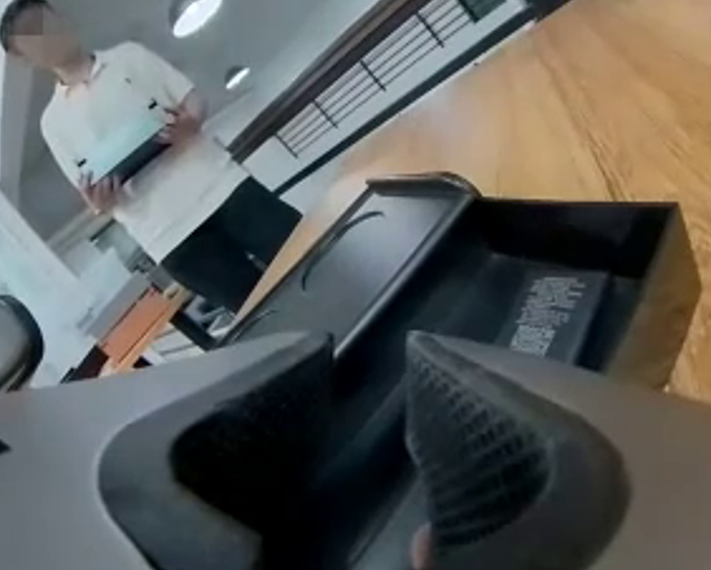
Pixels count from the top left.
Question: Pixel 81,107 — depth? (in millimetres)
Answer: Around 912 millimetres

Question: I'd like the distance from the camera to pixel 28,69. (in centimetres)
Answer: Around 159.7 centimetres

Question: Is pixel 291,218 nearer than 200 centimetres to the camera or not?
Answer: Yep

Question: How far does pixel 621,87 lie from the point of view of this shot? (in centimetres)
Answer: Around 29.0 centimetres

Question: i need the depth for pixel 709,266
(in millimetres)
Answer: Around 160 millimetres

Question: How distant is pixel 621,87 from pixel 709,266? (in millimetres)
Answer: Around 238 millimetres

